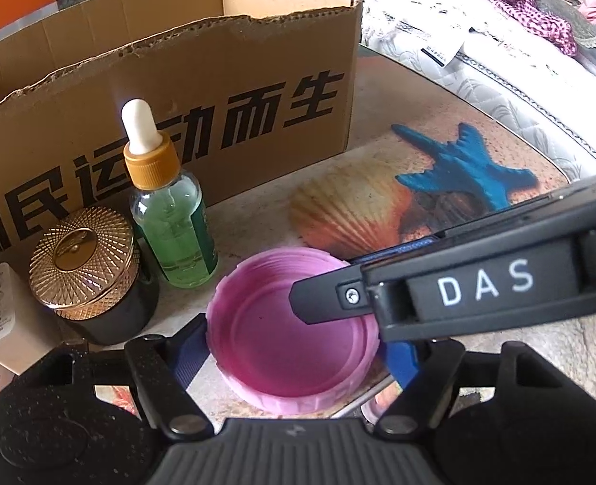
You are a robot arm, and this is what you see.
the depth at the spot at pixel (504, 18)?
Close to 33.8 cm.
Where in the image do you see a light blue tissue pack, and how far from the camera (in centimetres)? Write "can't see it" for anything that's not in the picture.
can't see it
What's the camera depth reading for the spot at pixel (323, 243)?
The camera is 19.9 cm from the spot at pixel (323, 243).
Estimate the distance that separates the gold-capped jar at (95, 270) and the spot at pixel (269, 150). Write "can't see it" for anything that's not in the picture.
Just about 12.1 cm.
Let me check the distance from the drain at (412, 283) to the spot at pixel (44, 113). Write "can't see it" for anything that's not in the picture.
can't see it
